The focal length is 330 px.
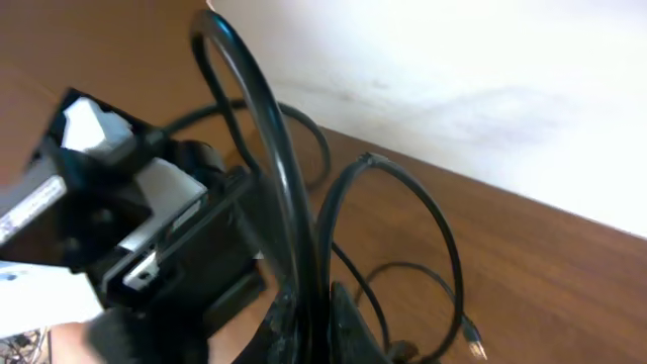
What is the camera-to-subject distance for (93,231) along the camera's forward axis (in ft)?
0.486

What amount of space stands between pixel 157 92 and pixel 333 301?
884 mm

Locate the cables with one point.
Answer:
[289, 188]

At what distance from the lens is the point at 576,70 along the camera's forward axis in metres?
0.335

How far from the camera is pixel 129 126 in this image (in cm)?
20.8

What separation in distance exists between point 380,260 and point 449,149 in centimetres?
22.7

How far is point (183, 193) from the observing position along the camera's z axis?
0.199 meters

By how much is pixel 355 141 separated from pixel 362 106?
0.129 m

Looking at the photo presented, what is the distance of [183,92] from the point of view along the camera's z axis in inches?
33.81

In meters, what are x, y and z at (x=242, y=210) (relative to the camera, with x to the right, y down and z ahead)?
(-0.038, 0.014, 0.157)

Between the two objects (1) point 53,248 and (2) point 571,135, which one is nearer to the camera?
(1) point 53,248

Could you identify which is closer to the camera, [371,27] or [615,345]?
[615,345]

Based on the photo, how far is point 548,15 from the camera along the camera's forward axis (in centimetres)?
31.9

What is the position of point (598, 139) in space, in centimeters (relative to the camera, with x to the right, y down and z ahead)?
(31.6, -4.7, 36.9)

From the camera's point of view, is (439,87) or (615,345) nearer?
(615,345)

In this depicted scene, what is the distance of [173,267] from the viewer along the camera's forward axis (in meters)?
0.170

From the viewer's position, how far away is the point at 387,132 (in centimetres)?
67.8

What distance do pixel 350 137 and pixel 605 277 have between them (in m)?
0.543
